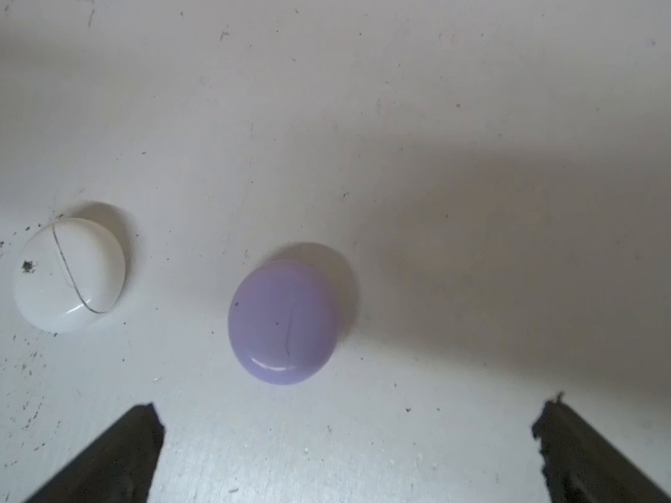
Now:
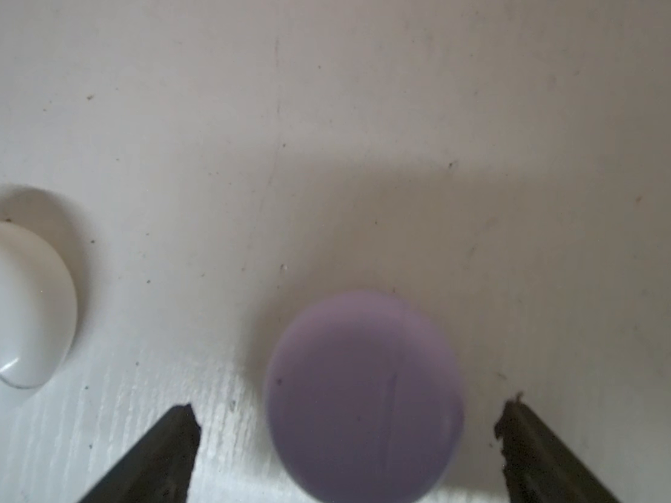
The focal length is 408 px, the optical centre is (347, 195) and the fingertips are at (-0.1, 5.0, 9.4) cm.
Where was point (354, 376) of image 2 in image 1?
[274, 298]
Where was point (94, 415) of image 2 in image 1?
[127, 341]
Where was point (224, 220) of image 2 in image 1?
[214, 224]
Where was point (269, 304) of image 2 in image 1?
[237, 273]
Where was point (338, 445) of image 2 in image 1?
[264, 334]
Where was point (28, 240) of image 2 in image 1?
[103, 230]
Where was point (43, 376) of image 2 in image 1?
[106, 309]
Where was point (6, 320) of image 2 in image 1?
[91, 271]
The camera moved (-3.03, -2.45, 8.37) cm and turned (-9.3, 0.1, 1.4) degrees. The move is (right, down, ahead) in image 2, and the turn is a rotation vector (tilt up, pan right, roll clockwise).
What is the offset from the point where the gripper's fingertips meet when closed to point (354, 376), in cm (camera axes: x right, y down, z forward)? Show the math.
Same point in image 1: (274, 298)
Lens distortion: small
With the camera's turn undone = (274, 298) rotated by (9.3, -0.1, -1.4) degrees = (277, 231)
Parallax in y = 231 − 376 = -145 px
Pixels from centre = 231 − 195 = 36 px
Depth = (focal length × move down − pixels from centre × move ahead) / parallax = (408 × (-2.45) − 36 × 8.37) / (-145) = (-999.6 − 301.32) / (-145) = -1300.92 / (-145) = 9.0 cm
Right of the camera ≈ 0.2 cm
Down from the camera ≈ 3.7 cm
From the fingertips = (right, down, depth) − fingertips = (0.2, 3.7, 9.0) − (-0.1, 5.0, 9.4) = (0.3, -1.3, -0.4) cm
Between the fingers? maybe
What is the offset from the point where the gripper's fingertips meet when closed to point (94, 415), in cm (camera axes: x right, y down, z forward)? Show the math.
Same point in image 1: (127, 341)
Lens distortion: small
With the camera's turn undone = (127, 341) rotated by (9.3, -0.1, -1.4) degrees = (138, 275)
Parallax in y = 275 − 415 = -140 px
Pixels from centre = 275 − 195 = 80 px
Depth = (focal length × move down − pixels from centre × move ahead) / parallax = (408 × (-2.45) − 80 × 8.37) / (-140) = (-999.6 − 669.6) / (-140) = -1669.2 / (-140) = 11.9 cm
Right of the camera ≈ -7.4 cm
Down from the camera ≈ 6.0 cm
From the fingertips = (right, down, depth) − fingertips = (-7.4, 6.0, 11.9) − (-0.1, 5.0, 9.4) = (-7.3, 1.0, 2.5) cm
Between the fingers? no
